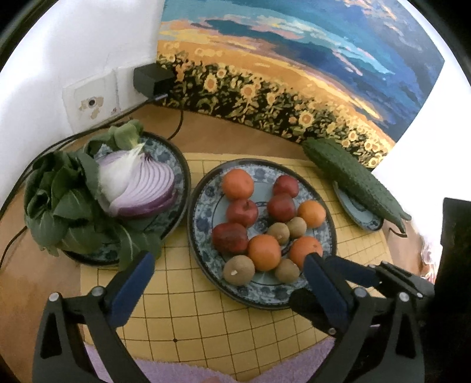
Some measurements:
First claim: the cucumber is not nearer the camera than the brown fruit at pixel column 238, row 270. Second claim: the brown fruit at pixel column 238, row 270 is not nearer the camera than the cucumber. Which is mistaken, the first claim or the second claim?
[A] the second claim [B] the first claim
A
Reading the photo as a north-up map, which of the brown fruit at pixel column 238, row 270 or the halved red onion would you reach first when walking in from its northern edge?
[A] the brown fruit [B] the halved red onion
B
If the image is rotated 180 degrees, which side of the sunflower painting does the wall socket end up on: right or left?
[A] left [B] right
B
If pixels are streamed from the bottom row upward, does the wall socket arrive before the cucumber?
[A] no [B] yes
A
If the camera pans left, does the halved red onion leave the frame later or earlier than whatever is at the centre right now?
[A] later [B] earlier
A
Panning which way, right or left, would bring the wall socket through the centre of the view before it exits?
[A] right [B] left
B
